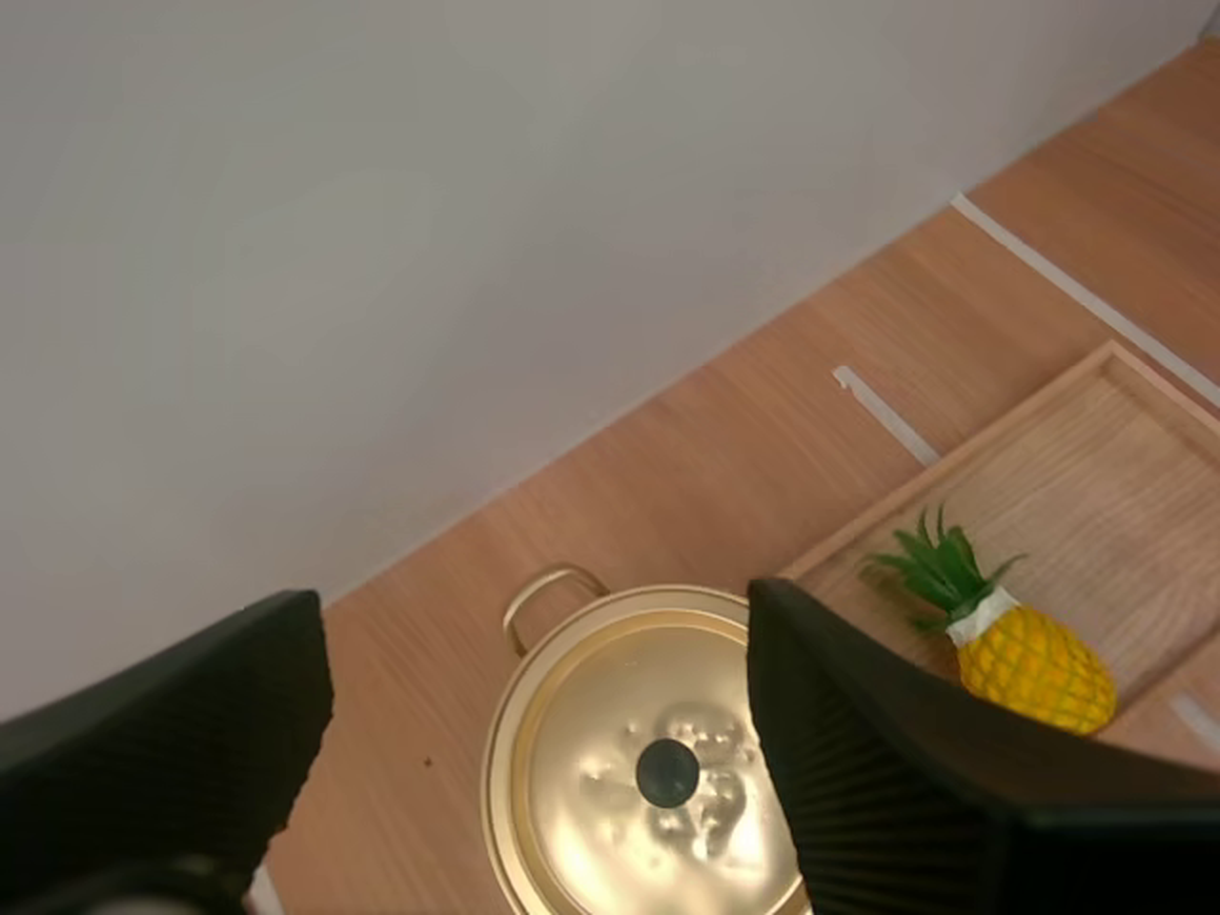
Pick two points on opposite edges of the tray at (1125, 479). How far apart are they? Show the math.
True span ~ 15.6 cm
Edges: (961, 444), (1137, 695)
Apparent span = sqrt((1137 - 961)**2 + (695 - 444)**2) = 307 px
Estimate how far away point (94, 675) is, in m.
0.377
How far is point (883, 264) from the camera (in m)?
0.521
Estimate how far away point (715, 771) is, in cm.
31.9
